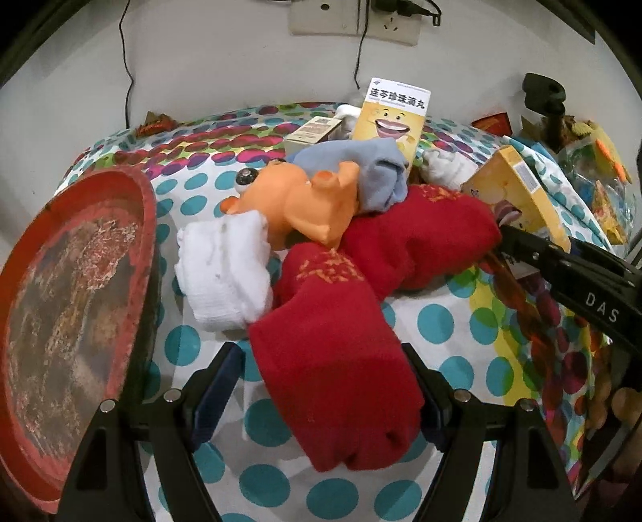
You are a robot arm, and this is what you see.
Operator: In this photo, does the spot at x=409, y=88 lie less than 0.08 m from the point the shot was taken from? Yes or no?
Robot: No.
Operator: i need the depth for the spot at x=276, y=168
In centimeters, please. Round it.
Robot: 13 cm.
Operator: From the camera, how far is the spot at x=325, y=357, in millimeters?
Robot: 76 mm.
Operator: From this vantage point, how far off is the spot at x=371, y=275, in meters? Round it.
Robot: 0.12 m.
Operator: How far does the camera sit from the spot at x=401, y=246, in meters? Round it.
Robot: 0.12 m.
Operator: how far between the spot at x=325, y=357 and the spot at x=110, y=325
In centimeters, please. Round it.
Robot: 15 cm.
